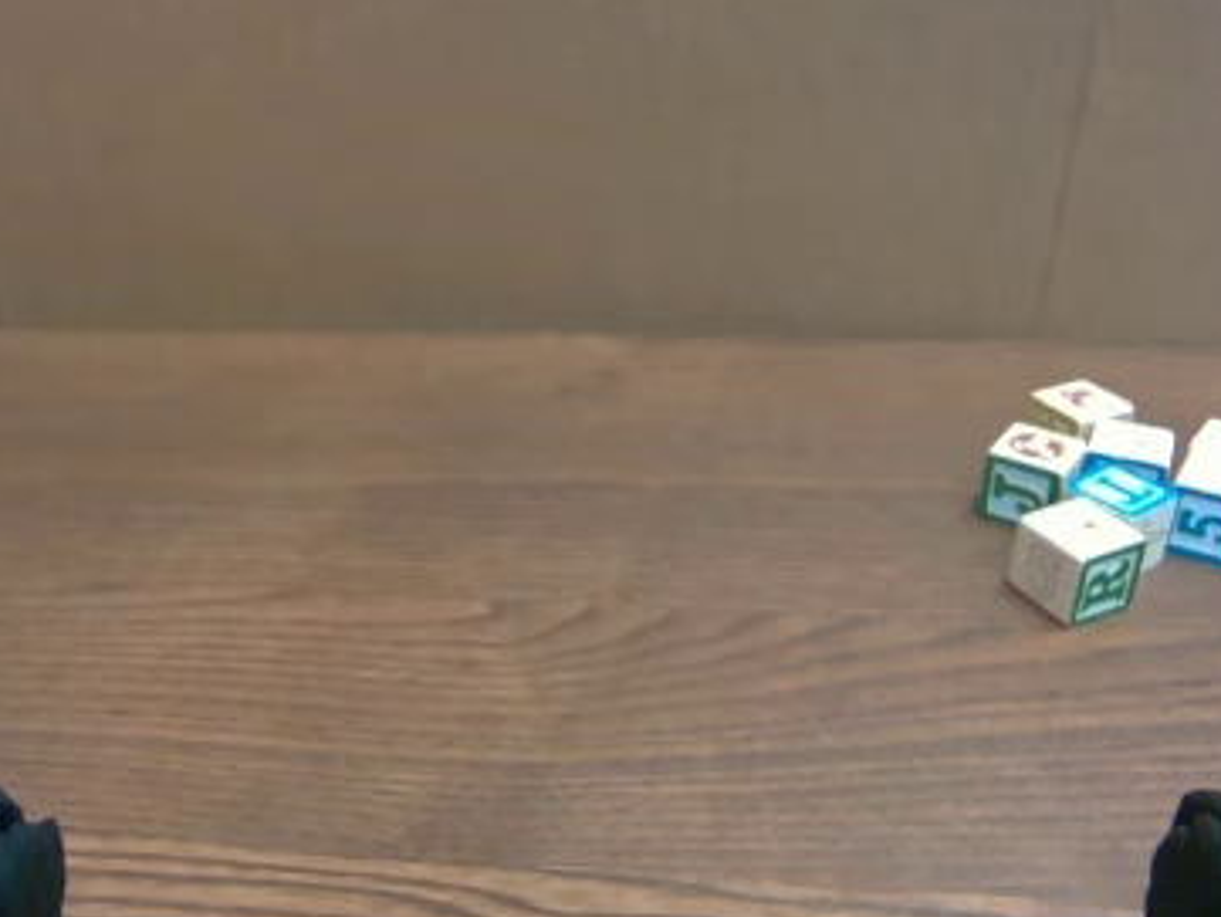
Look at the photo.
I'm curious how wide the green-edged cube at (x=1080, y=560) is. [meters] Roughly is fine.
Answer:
0.05 m or so.
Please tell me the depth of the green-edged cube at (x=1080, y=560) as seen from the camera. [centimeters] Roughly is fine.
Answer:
It's roughly 37 cm from the lens.
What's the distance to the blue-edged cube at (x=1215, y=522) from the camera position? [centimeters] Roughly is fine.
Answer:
It's 41 cm away.
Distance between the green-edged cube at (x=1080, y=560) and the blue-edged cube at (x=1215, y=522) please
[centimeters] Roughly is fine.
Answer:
The distance is about 8 cm.
